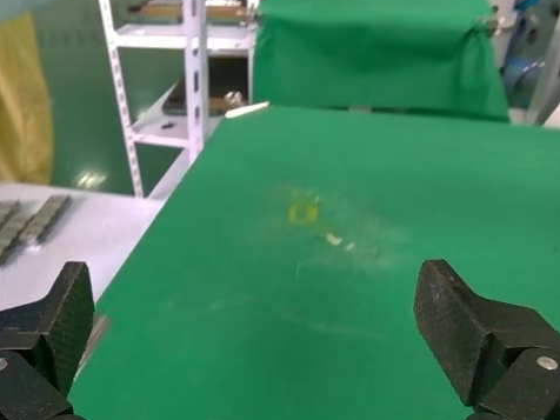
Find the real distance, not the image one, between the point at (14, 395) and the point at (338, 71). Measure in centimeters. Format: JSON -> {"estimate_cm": 154.0}
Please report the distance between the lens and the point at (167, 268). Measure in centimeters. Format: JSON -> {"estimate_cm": 51.7}
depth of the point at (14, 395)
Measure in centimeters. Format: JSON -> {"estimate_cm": 9.1}
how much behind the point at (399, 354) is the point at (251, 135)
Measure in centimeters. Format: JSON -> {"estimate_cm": 33.5}
